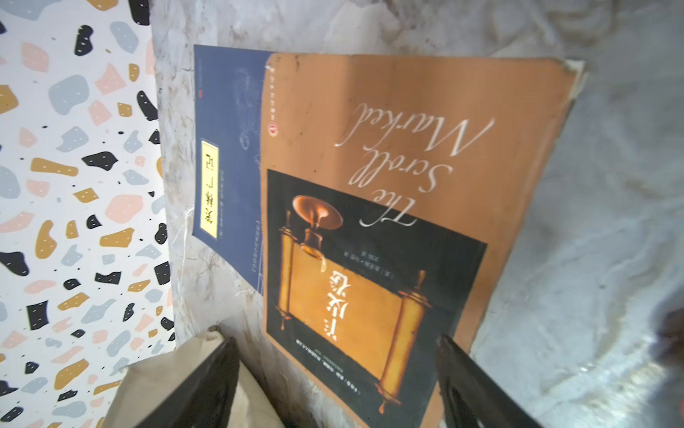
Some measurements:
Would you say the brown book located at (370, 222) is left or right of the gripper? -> Right
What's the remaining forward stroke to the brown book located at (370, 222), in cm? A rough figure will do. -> 5 cm
